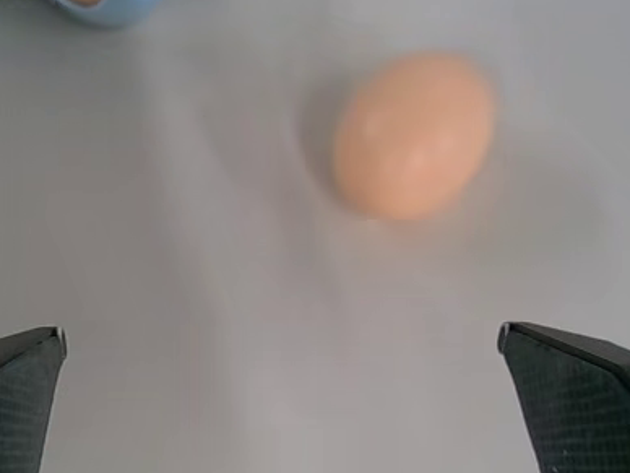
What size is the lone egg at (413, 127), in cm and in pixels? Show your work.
True span ≈ 5.3 cm
Opposite edges: (413, 54), (413, 220)
Apparent span = 220 − 54 = 166 px
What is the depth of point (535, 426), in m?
0.095
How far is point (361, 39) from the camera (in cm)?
22.8
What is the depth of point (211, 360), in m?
0.188
